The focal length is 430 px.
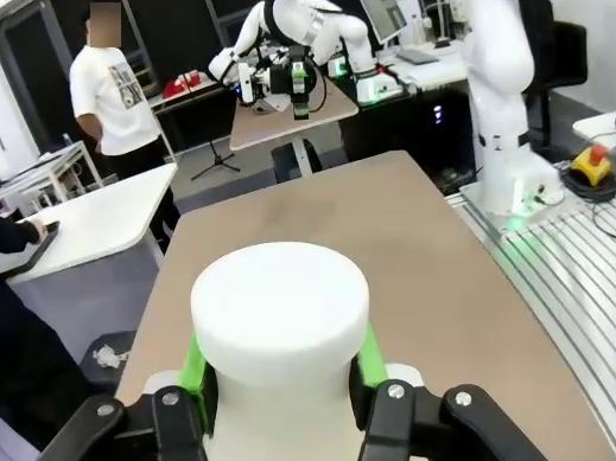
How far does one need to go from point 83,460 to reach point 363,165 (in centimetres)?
98.6

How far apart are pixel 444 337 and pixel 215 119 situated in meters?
4.42

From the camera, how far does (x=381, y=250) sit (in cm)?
70.9

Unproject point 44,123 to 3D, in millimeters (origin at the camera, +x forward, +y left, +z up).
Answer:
(4301, 3098, 1266)

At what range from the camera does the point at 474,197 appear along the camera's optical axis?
995mm

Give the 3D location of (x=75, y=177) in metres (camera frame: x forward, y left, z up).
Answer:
(3.713, 2.242, 0.516)

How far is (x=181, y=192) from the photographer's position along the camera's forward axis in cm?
376.0

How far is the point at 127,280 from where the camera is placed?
104.85 inches

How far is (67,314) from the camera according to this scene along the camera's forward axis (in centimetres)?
250.9

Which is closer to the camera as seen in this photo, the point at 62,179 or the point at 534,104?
the point at 534,104

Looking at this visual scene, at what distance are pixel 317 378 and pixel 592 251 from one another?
2.760 feet

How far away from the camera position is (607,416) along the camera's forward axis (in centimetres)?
45.5

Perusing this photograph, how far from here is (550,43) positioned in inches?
81.54

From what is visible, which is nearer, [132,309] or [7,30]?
[132,309]

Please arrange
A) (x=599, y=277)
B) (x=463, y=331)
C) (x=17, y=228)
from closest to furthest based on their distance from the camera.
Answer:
1. (x=463, y=331)
2. (x=599, y=277)
3. (x=17, y=228)

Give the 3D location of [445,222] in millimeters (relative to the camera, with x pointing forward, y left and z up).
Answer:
(727, -241, 14)

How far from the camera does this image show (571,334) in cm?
59.9

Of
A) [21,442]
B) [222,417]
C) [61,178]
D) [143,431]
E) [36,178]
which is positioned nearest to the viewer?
[143,431]

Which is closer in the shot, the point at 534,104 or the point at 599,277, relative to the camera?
the point at 599,277

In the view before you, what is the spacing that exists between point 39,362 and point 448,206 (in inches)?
44.29

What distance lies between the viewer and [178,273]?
2.715 ft

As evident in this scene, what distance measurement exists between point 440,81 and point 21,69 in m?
4.58

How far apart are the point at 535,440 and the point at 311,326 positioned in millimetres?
385
